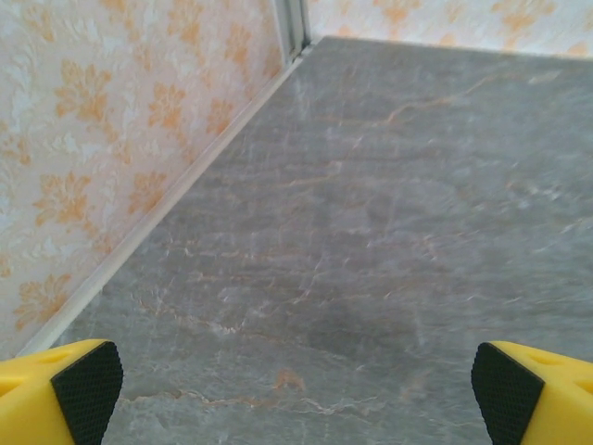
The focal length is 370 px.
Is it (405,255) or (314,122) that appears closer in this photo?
(405,255)

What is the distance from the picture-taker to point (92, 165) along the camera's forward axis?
324mm

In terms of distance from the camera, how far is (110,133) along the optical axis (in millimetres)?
331

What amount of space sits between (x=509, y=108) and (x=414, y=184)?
0.468 ft

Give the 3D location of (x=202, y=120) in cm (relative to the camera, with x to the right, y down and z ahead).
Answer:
(-10.8, -12.5, 43.9)

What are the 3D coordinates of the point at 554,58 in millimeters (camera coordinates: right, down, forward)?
(289, -181, 398)

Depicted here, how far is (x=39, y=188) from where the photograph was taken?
11.27 inches

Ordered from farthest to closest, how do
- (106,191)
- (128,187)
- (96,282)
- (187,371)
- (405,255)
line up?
(128,187) > (106,191) > (96,282) > (405,255) > (187,371)

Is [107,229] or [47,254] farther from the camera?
[107,229]

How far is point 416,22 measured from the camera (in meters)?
0.465

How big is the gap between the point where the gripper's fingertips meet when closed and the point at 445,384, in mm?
160

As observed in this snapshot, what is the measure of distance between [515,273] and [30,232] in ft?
1.208

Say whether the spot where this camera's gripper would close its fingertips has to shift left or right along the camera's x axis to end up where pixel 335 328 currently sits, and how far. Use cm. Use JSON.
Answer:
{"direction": "right", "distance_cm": 2.8}

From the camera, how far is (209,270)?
290mm

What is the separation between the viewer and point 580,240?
25.7cm

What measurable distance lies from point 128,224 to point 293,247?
197 millimetres

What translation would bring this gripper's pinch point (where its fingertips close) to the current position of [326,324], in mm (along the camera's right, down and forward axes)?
(22, 34, 154)

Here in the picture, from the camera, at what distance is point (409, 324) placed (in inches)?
9.38

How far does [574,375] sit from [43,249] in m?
0.354

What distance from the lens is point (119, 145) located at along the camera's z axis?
344 millimetres

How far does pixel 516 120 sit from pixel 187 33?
0.340 meters

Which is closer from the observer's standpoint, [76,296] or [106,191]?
[76,296]

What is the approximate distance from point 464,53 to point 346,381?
0.405 metres

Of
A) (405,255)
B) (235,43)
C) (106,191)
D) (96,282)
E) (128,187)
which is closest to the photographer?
(405,255)

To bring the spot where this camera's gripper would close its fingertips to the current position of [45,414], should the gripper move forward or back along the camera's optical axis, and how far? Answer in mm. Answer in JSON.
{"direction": "back", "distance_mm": 26}

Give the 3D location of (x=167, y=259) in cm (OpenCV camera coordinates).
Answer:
(-10.4, 3.0, 30.4)

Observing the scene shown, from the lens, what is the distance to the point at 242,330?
0.833 feet
